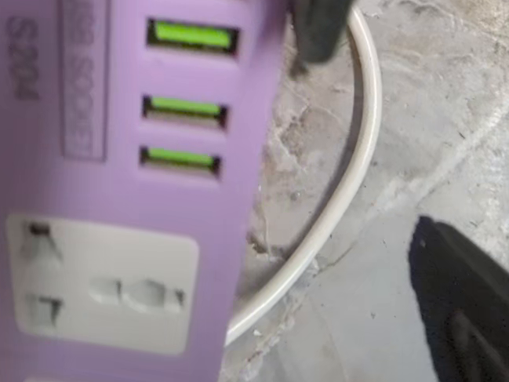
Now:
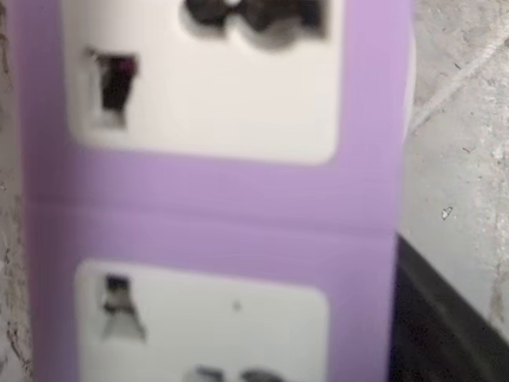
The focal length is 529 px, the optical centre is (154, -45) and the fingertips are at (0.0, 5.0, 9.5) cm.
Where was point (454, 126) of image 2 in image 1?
[460, 199]
